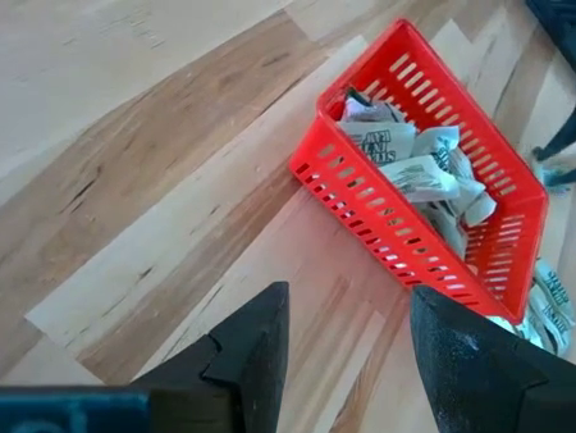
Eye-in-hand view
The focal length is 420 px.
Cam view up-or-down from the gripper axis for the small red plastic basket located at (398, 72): up
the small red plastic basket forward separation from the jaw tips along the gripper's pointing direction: 18.1 cm
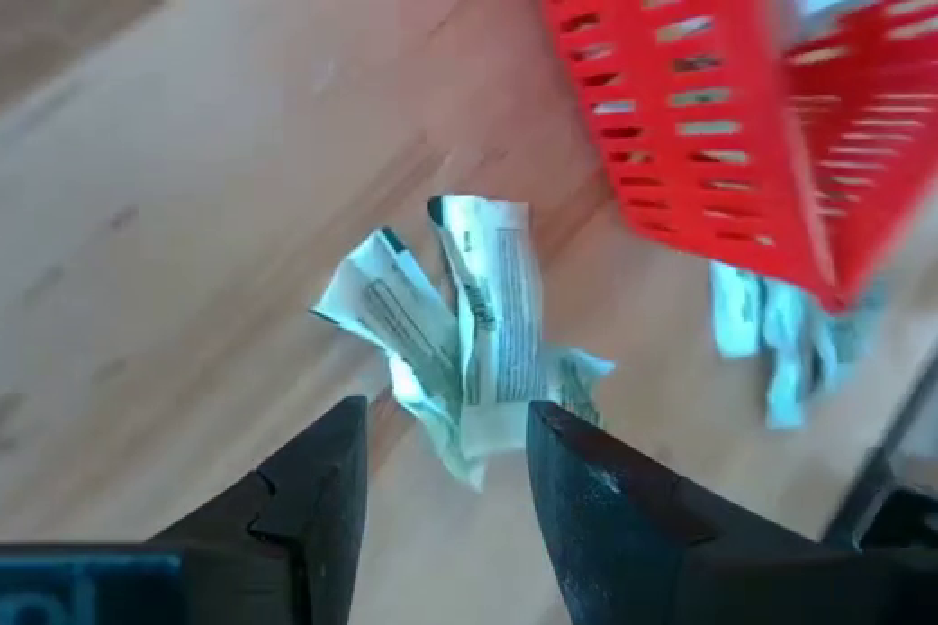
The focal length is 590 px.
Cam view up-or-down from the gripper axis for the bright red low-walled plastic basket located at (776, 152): up
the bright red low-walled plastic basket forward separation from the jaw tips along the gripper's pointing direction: 2.3 cm
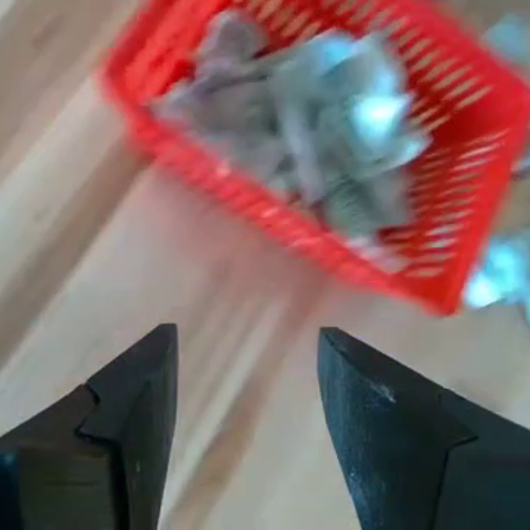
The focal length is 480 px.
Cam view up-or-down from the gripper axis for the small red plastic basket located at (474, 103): up
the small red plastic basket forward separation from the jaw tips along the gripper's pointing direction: 13.0 cm
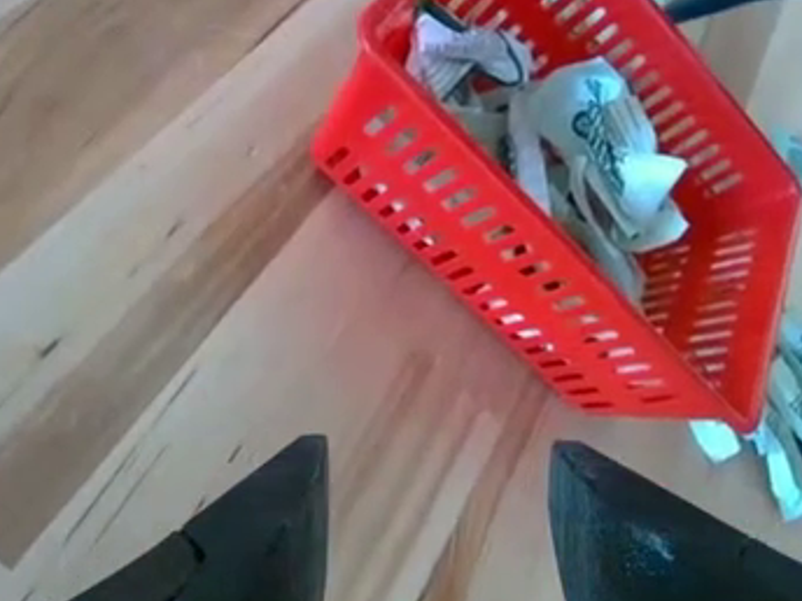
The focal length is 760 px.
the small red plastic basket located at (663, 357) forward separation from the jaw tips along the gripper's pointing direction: 9.1 cm
